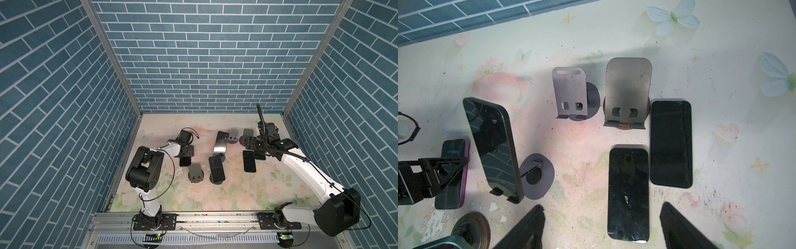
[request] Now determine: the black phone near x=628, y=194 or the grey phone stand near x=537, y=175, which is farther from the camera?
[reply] grey phone stand
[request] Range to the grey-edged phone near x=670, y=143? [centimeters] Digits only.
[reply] 25.4
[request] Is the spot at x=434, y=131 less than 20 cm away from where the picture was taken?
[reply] no
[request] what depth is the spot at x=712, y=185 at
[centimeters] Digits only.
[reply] 23.2
